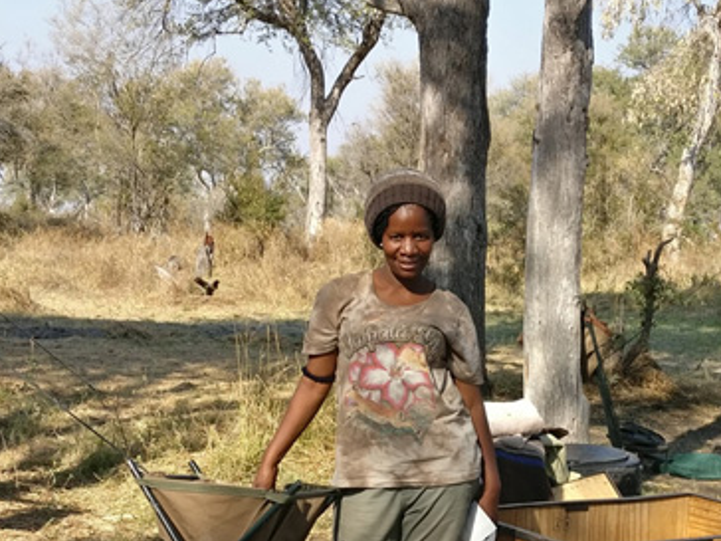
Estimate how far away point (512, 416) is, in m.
6.156
